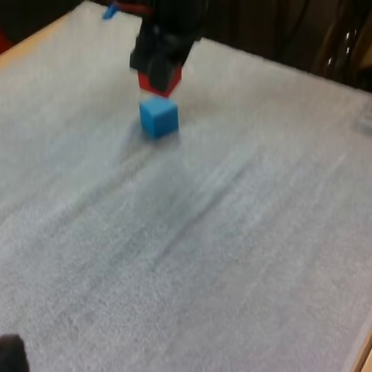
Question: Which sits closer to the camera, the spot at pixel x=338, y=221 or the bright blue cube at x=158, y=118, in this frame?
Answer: the spot at pixel x=338, y=221

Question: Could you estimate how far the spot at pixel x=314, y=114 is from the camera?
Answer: 68.0 cm

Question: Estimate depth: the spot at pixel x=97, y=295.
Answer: 49.5 cm

